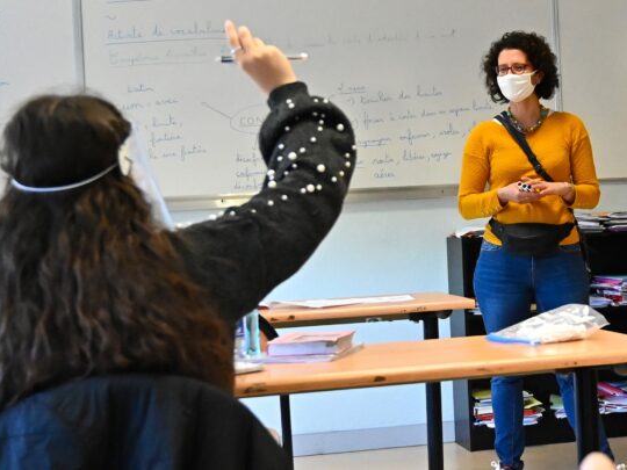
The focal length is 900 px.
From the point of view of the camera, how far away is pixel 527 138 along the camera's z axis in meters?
2.98

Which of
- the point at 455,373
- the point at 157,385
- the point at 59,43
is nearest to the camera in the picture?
the point at 157,385

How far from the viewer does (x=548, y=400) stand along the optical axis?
3.97 metres

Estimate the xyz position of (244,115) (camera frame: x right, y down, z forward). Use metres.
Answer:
(-0.30, -0.52, 3.86)

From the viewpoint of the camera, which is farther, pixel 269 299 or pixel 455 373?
pixel 269 299

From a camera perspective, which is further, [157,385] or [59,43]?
[59,43]

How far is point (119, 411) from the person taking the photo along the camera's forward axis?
0.85m

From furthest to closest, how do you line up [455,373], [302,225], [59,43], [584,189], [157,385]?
1. [59,43]
2. [584,189]
3. [455,373]
4. [302,225]
5. [157,385]

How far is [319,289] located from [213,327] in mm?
3020

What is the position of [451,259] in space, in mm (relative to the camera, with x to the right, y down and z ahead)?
(609, 108, 3984)

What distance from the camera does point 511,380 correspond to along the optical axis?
301cm

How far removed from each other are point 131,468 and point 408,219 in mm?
3231

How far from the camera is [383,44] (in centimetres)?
396

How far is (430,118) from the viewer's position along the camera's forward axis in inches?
157

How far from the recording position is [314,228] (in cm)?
111

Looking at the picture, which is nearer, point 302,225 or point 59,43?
point 302,225

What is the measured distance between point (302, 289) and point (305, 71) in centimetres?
96

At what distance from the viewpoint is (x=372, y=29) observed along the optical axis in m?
3.96

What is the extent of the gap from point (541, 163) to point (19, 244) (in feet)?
7.52

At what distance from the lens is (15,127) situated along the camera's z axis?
94 cm

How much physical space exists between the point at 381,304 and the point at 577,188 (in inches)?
28.8

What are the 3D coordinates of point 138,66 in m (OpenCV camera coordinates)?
(-0.74, -0.71, 3.78)

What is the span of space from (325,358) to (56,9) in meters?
2.42
